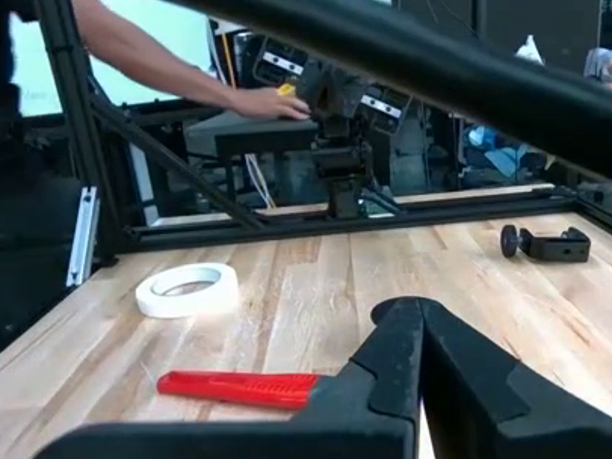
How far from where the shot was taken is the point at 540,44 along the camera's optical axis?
3.09m

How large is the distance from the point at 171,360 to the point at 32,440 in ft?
0.39

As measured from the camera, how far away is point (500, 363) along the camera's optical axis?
7.0 cm

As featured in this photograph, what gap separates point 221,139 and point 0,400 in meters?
0.71

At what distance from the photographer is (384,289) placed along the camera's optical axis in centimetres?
55.6

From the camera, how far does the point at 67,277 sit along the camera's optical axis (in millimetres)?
698

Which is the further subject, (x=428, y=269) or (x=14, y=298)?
(x=14, y=298)

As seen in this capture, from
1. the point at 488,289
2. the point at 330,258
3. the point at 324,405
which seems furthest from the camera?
the point at 330,258

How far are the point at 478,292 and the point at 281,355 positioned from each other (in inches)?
8.86

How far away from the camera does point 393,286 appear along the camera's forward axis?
1.841 ft

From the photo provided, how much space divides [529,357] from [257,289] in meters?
0.33

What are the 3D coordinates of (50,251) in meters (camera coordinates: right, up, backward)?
(-0.373, -0.033, -0.780)

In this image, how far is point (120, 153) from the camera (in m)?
0.79

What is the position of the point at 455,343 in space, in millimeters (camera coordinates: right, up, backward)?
(25, -19, -78)

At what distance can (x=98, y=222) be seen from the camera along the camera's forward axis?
0.77 m

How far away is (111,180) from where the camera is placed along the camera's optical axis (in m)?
0.76

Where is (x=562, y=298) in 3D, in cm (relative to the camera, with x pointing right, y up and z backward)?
(26.8, -7.2, -47.7)

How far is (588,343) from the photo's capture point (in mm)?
397

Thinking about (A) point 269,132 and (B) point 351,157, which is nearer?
(B) point 351,157

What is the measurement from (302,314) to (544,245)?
0.987ft

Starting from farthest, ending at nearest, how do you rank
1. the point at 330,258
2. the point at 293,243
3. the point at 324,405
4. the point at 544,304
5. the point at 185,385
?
the point at 293,243 > the point at 330,258 > the point at 544,304 > the point at 185,385 > the point at 324,405

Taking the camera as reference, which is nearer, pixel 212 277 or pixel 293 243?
pixel 212 277

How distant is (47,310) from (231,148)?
21.53 inches
